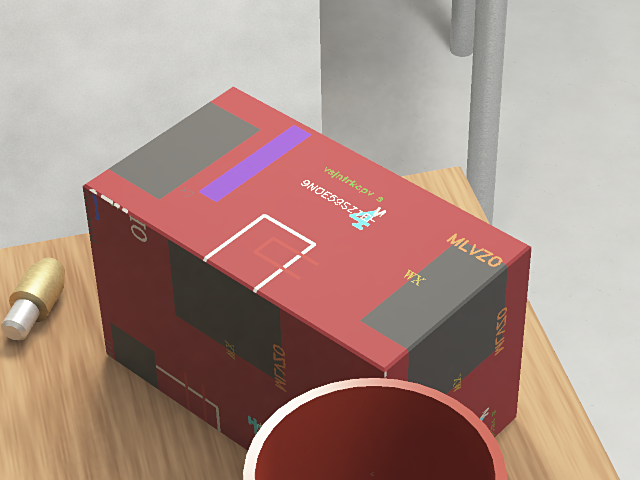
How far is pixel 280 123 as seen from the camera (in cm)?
57.3

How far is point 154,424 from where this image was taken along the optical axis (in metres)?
0.580

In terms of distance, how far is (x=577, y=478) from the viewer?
0.559 m

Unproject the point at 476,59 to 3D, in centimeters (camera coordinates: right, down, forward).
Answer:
(14.0, -16.2, 151.7)

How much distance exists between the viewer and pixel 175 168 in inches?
21.90

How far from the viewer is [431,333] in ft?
1.637

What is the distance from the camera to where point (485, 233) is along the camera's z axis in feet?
1.738

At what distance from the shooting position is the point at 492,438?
0.456 metres

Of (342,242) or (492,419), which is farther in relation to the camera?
(492,419)

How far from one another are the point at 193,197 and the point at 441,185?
155 mm

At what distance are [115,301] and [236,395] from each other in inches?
2.25

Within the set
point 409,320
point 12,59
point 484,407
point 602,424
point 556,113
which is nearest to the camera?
point 409,320

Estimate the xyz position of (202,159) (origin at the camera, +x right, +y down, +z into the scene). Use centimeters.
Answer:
(-3.9, -2.7, 55.9)

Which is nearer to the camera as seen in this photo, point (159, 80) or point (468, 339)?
point (468, 339)

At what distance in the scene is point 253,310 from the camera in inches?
20.42

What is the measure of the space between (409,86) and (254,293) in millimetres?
1436

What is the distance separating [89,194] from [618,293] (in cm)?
118.2
